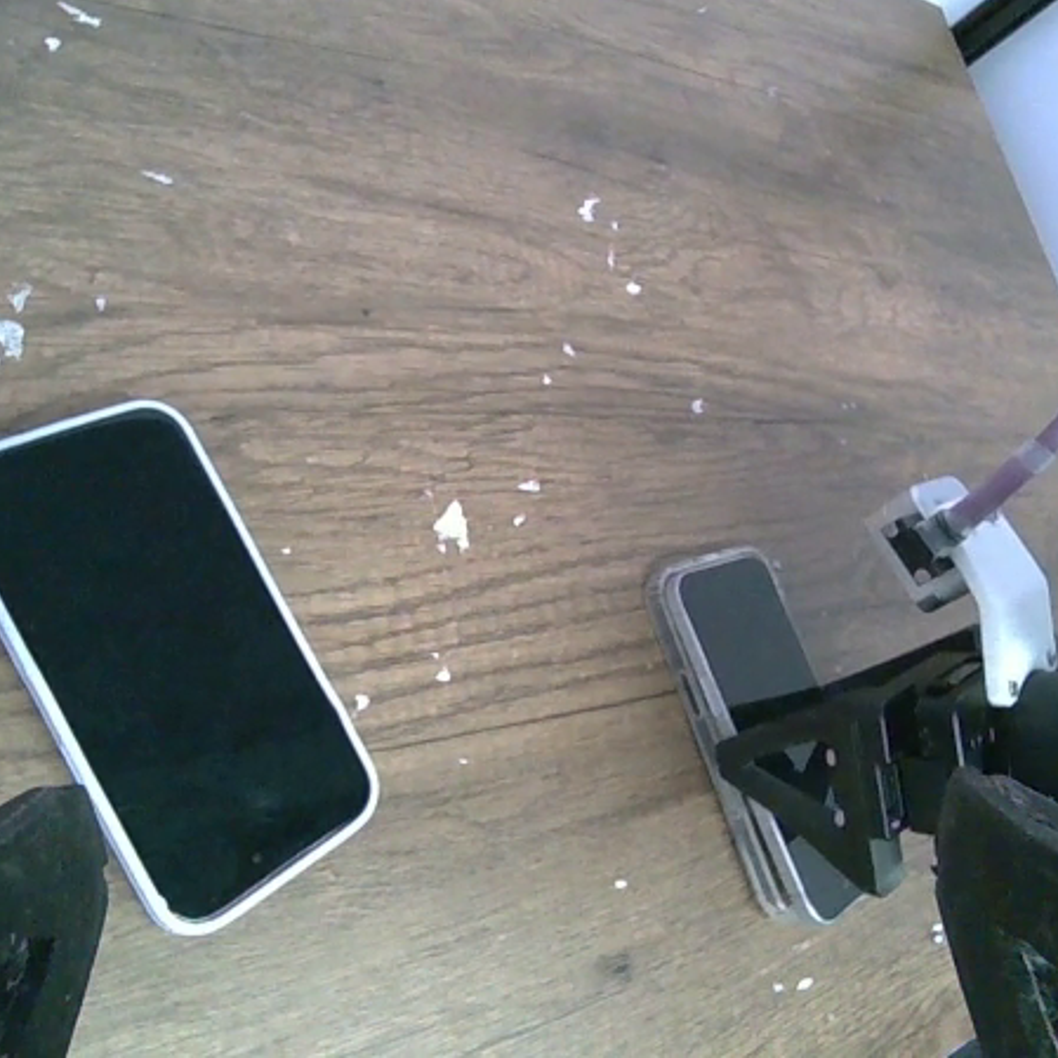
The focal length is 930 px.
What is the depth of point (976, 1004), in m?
0.087
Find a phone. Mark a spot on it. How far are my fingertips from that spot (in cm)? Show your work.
Where the fingertips would meet: pixel (519, 837), depth ~ 9.5 cm
Phone: pixel (166, 663), depth ~ 27.0 cm
Ahead = object depth - fingertip depth = 27.0 - 9.5 = 17.5 cm
Right of the fingertips ~ -10.2 cm
Down from the fingertips ~ 1.3 cm
Total distance = sqrt(ahead**2 + right**2 + down**2) = sqrt(17.5**2 + (-10.2)**2 + 1.3**2) = 20.3 cm
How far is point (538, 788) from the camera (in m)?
0.334
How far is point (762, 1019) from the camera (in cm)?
35.2
